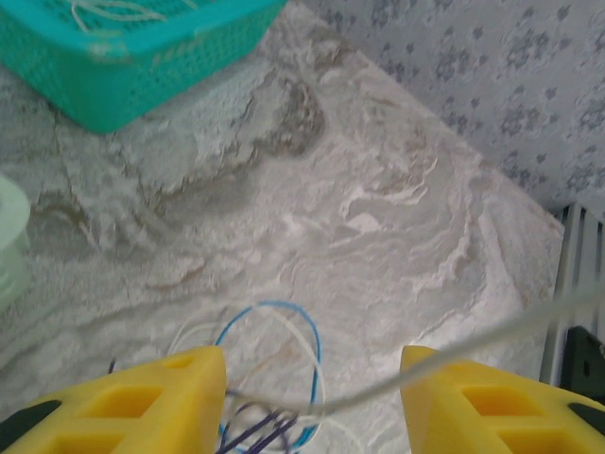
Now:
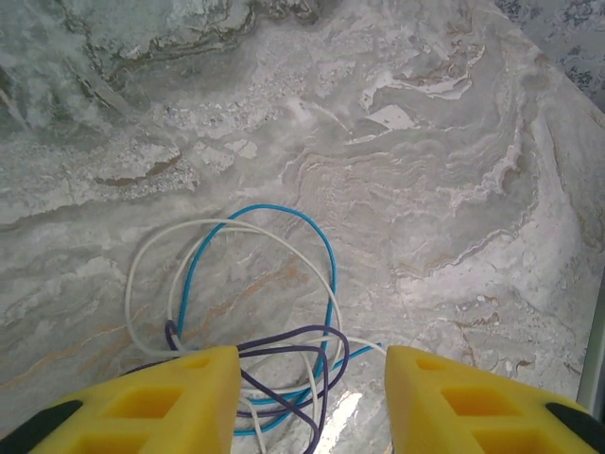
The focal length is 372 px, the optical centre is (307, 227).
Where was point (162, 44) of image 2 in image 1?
[190, 180]
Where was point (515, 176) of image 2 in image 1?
[466, 263]
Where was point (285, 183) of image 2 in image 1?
[282, 282]
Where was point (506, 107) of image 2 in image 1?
[456, 206]
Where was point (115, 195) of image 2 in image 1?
[159, 297]
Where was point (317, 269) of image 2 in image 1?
[307, 349]
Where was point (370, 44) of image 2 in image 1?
[345, 166]
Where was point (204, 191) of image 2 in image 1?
[223, 291]
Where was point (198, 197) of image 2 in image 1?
[218, 296]
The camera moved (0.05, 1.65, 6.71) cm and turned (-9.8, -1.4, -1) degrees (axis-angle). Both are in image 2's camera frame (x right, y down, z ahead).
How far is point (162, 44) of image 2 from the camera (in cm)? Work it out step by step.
Match in image 1: (190, 180)
Lens distortion: small
With the camera's turn undone = (190, 180) rotated by (9.8, 1.4, 1) degrees = (197, 112)
Parallax in y = 112 - 44 = 68 px
Pixels from centre = 112 - 227 = -115 px
Depth = (focal length * move down - pixels from centre * move ahead) / parallax = (372 * 1.65 - (-115) * 6.71) / 68 = (613.8 - (-771.65)) / 68 = 1385.45 / 68 = 20.4 cm
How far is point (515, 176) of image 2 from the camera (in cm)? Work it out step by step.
Match in image 1: (466, 263)
Lens distortion: small
With the camera's turn undone = (466, 263) rotated by (9.8, 1.4, 1) degrees = (476, 202)
Parallax in x = 476 - 515 = -39 px
Pixels from centre = 476 - 307 = 169 px
Depth = (focal length * move right - pixels from centre * move ahead) / parallax = (372 * 0.05 - 169 * 6.71) / (-39) = (18.6 - 1133.99) / (-39) = -1115.39 / (-39) = 28.6 cm
